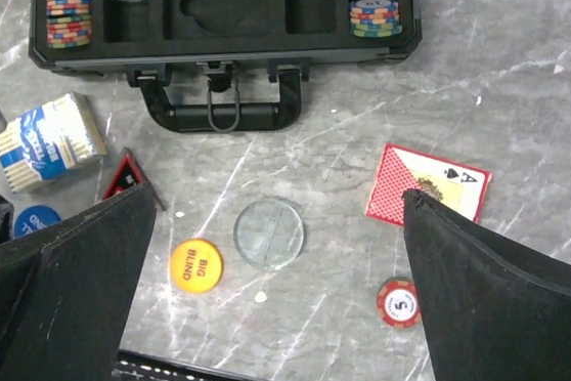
What's the lateral misalignment of the case handle relative to the jaws?
Answer:
Left 2.0 inches.
If the gripper moves 20 inches in the direction it points, is it still short of the case handle, or not? Reply YES or NO.
Answer:
NO.
